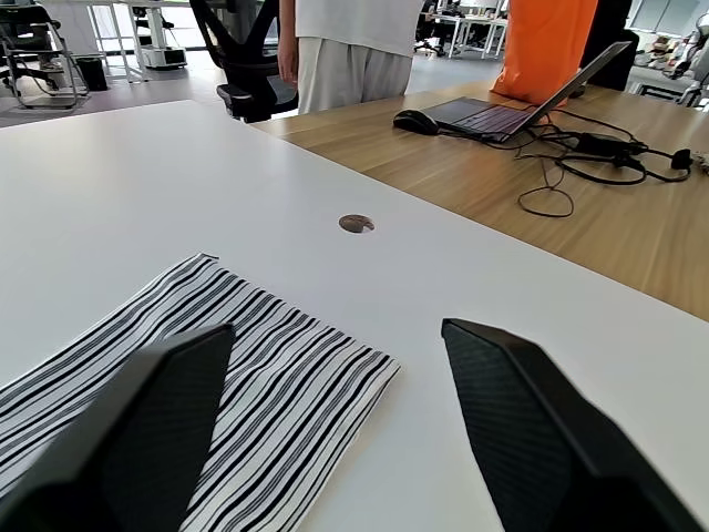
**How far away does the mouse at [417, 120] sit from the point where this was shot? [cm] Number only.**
69.4

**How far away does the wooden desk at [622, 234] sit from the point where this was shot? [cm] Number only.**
43.9

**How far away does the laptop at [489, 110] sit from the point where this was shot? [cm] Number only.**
82.6

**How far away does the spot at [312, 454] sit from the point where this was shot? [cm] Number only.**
21.2

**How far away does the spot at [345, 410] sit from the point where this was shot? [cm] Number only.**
23.3

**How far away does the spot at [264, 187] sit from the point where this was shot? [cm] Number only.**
46.1

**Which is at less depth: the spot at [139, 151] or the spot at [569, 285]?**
spot at [569, 285]

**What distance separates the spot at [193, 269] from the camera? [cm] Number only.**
32.7

